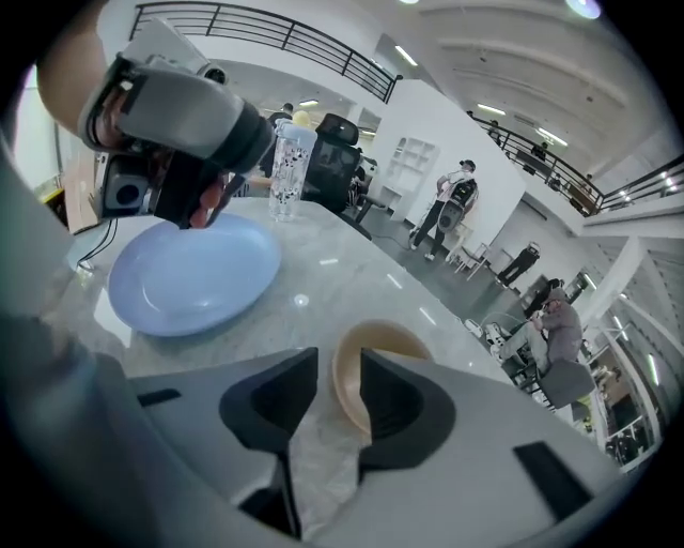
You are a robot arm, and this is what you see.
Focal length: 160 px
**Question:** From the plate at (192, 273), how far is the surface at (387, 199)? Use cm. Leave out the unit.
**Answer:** 442.3

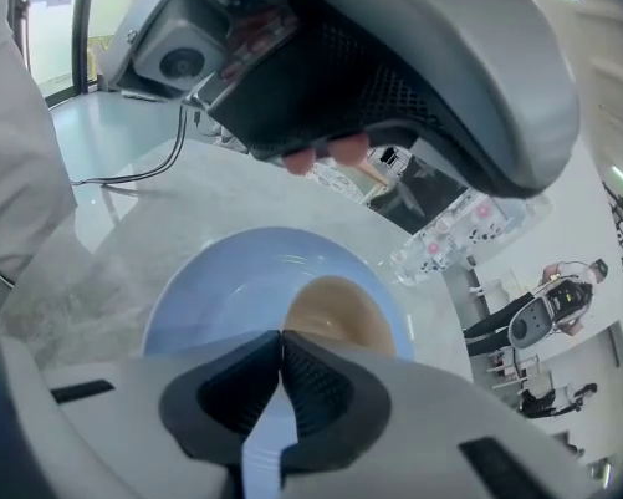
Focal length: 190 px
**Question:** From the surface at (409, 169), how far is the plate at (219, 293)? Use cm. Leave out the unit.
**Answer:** 118.3

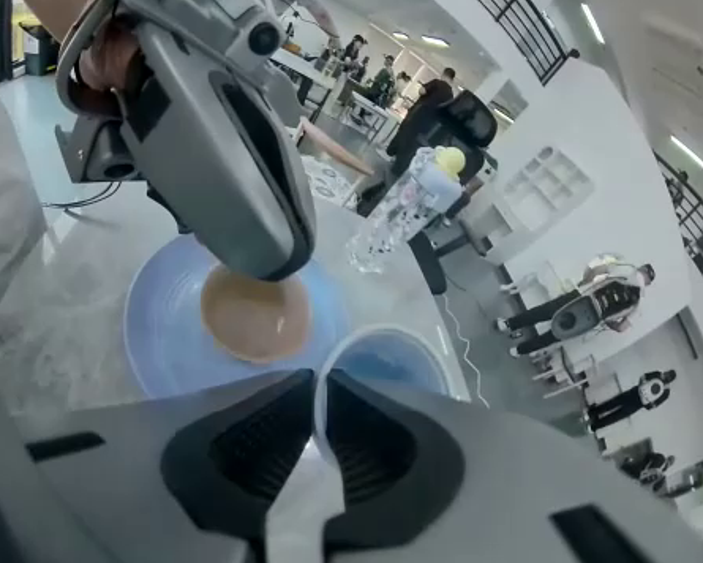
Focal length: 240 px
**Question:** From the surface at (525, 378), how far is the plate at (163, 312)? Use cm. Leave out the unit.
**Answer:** 314.4

